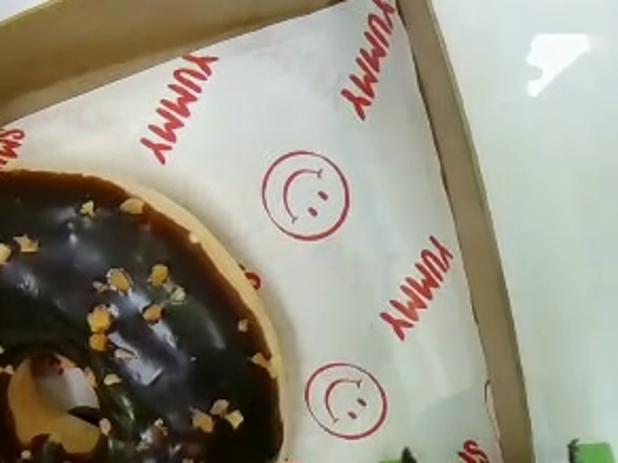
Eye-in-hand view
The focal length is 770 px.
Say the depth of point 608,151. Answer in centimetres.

Point 608,151 is at a depth of 14 centimetres.

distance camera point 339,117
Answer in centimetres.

The z-distance from the camera to point 339,117 is 15 centimetres.

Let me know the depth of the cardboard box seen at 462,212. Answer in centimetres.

In camera coordinates, the cardboard box seen at 462,212 has a depth of 14 centimetres.

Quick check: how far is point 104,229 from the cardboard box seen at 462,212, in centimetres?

Going straight from point 104,229 to the cardboard box seen at 462,212 covers 7 centimetres.

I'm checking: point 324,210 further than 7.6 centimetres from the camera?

yes

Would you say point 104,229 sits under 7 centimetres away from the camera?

no

